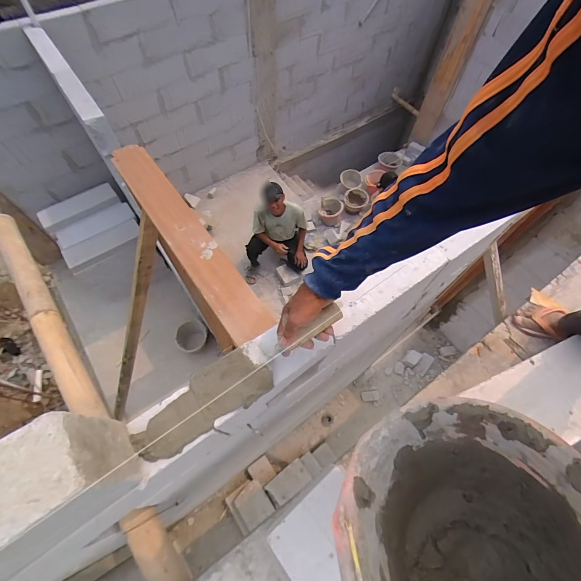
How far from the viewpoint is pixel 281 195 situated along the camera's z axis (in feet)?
9.22

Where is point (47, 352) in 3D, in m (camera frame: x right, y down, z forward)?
(-0.741, 0.186, 0.978)

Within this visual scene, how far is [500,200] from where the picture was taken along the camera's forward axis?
1.037 ft

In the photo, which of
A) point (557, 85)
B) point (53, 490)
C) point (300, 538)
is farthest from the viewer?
point (300, 538)

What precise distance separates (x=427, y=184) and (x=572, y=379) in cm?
82.9

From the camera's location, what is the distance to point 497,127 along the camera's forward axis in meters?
0.26

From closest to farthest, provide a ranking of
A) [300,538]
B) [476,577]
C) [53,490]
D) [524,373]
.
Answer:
[53,490] < [476,577] < [300,538] < [524,373]

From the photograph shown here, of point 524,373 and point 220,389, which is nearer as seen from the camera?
point 220,389

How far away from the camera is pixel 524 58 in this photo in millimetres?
233

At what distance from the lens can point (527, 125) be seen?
24.2 centimetres

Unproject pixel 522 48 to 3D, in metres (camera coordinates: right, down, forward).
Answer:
(0.182, -0.190, 0.238)

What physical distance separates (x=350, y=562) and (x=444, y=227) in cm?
39.5

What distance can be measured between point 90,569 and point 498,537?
1095 millimetres

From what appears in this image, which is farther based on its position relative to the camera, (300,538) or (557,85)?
(300,538)

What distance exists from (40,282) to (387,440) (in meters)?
1.19

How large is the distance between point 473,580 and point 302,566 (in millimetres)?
337

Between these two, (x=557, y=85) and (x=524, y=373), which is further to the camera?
(x=524, y=373)

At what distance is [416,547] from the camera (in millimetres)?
465

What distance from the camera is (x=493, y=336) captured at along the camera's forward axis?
3.270ft

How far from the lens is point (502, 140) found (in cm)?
26.1

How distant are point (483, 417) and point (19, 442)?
1.795 ft

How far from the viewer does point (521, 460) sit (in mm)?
397

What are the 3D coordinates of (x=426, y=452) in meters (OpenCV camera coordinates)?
(0.204, 0.242, 0.473)
